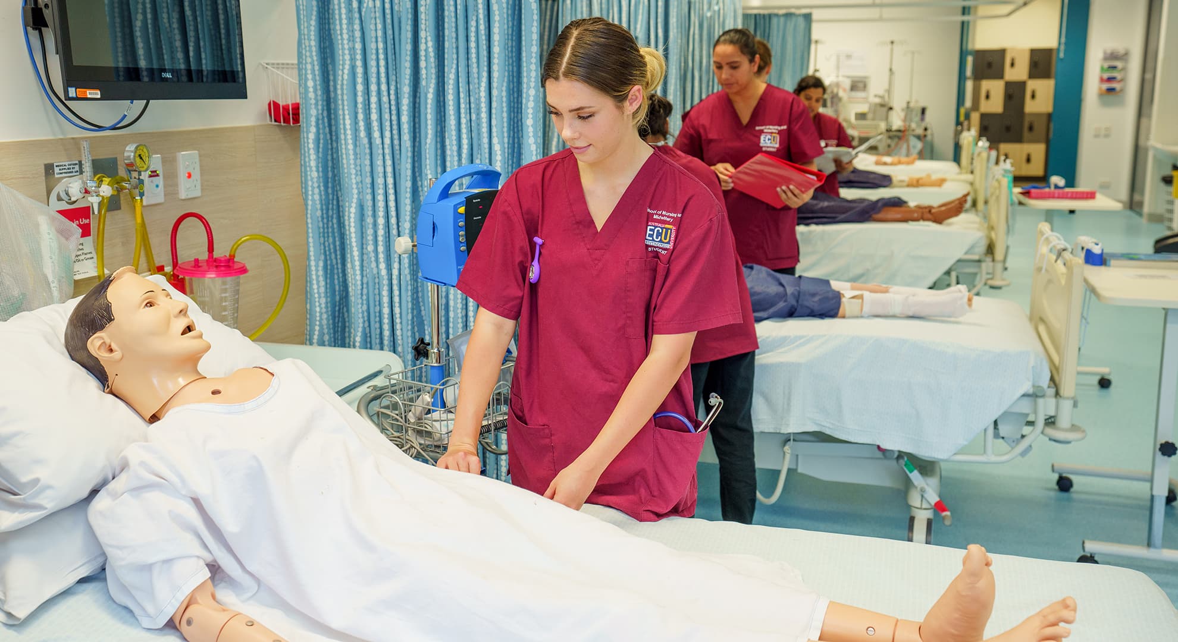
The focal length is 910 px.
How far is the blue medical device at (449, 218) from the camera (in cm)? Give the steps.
Edge pixels: (473, 163), (423, 280)
Real span ≈ 28.0 cm
Span in pixels = √((473 − 423)² + (280 − 163)²) = 127 px
Depth = focal length × real span ÷ span in pixels = 910 × 28.0 ÷ 127 = 200.6 cm
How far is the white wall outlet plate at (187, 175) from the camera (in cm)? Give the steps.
Edge pixels: (187, 151), (190, 198)
Real span ≈ 12.8 cm
Span in pixels = √((190 − 187)² + (198 − 151)²) = 47 px
Depth = focal length × real span ÷ span in pixels = 910 × 12.8 ÷ 47 = 247.8 cm
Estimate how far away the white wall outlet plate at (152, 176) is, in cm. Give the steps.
Edge pixels: (152, 155), (154, 204)
Real span ≈ 12.8 cm
Span in pixels = √((154 − 152)² + (204 − 155)²) = 49 px
Depth = focal length × real span ÷ span in pixels = 910 × 12.8 ÷ 49 = 237.7 cm
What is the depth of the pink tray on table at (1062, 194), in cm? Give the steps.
Edge pixels: (1020, 193), (1096, 193)
Real span ≈ 40.9 cm
Span in pixels = 1096 − 1020 = 76 px
Depth = focal length × real span ÷ span in pixels = 910 × 40.9 ÷ 76 = 489.7 cm
